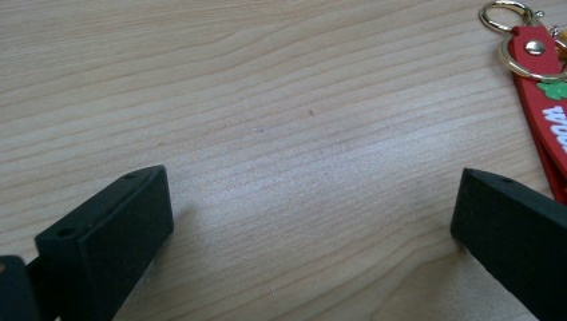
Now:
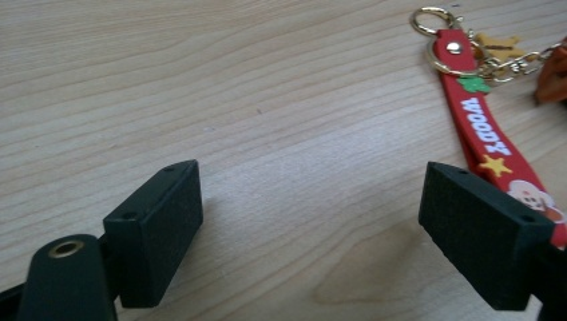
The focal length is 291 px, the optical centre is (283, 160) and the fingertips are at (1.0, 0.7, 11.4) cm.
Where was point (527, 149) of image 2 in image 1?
out of view
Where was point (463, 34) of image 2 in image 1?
[545, 31]
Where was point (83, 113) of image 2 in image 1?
[131, 107]
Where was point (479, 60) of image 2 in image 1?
[564, 62]
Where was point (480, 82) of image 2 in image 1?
[565, 88]
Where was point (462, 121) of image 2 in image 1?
[543, 132]
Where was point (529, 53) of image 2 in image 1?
out of view
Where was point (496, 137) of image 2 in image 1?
out of view
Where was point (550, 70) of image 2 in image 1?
out of view
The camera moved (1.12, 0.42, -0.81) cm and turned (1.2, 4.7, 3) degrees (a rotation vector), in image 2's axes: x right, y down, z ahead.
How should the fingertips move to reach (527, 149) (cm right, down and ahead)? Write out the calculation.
In image 1: out of view, so can't triangulate
Depth by eye ≈ 12.5 cm
Right of the camera = (x − centre x) × depth ÷ focal length = (527 − 283) × 12.5 ÷ 291 = 10.5 cm
Down from the camera = (y − centre y) × depth ÷ focal length = (149 − 160) × 12.5 ÷ 291 = -0.5 cm
From the fingertips = (right, down, depth) − fingertips = (10.5, -0.5, 12.5) − (1.0, 0.7, 11.4) = (9.5, -1.2, 1.1) cm
If I closed now, would that point be between the fingertips? no
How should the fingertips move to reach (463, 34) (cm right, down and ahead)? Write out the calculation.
In image 1: (545, 31)
Lens distortion: small
With the camera's turn undone = (545, 31) rotated by (-1.2, -4.7, -3) degrees = (496, 34)
Shift in x = 496 − 463 = 33 px
Pixels from centre = 496 − 283 = 213 px
Depth = (focal length × move right − pixels from centre × move ahead) ÷ shift = (291 × 1.12 − 213 × (-0.81)) ÷ 33 = (325.92 − (-172.53)) ÷ 33 = 498.45 ÷ 33 = 15.1 cm
Right of the camera = (x − centre x) × depth ÷ focal length = (463 − 283) × 15.1 ÷ 291 = 9.3 cm
Down from the camera = (y − centre y) × depth ÷ focal length = (34 − 160) × 15.1 ÷ 291 = -6.5 cm
From the fingertips = (right, down, depth) − fingertips = (9.3, -6.5, 15.1) − (1.0, 0.7, 11.4) = (8.3, -7.2, 3.7) cm
If I closed now, would that point be between the fingertips? no
